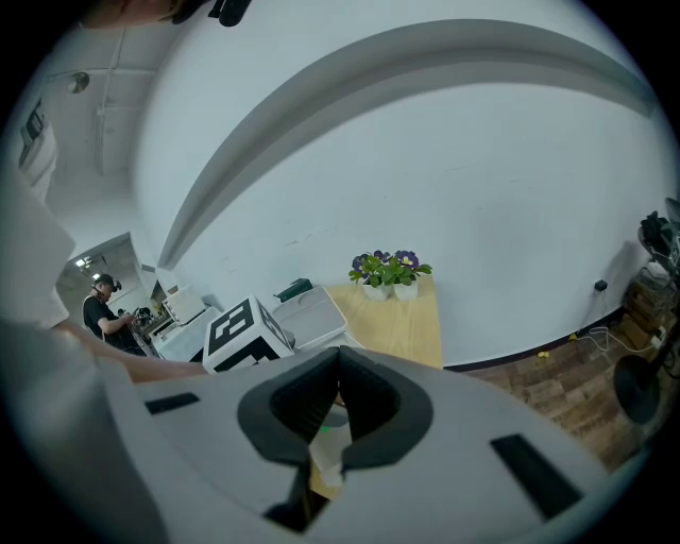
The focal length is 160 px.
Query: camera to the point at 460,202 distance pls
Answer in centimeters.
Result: ~42.7 cm
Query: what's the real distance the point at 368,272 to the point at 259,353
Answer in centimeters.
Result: ~36.9 cm
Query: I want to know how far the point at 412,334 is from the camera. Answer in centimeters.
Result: ~33.4 cm
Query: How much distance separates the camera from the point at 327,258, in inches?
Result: ~27.0 in
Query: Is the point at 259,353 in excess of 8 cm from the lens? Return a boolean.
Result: true
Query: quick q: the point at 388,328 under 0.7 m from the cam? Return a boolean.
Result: true
